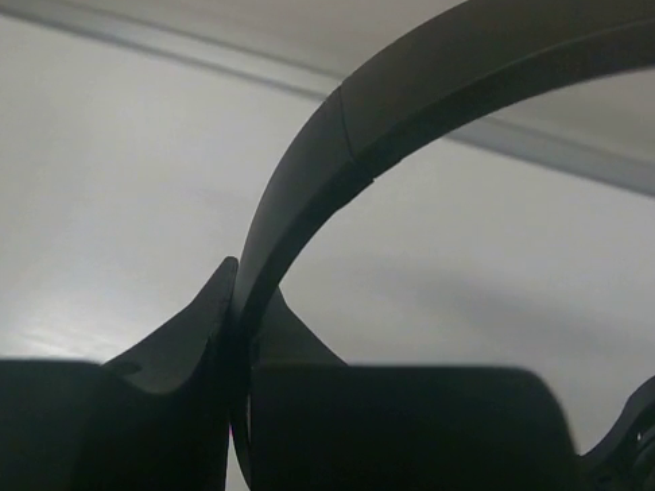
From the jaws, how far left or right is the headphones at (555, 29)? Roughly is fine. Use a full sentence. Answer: The side-to-side move that centers the gripper on the headphones at (555, 29) is 0.04 m to the right.
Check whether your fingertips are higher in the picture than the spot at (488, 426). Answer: Yes.
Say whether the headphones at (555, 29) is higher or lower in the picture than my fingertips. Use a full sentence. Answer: The headphones at (555, 29) is higher in the picture.
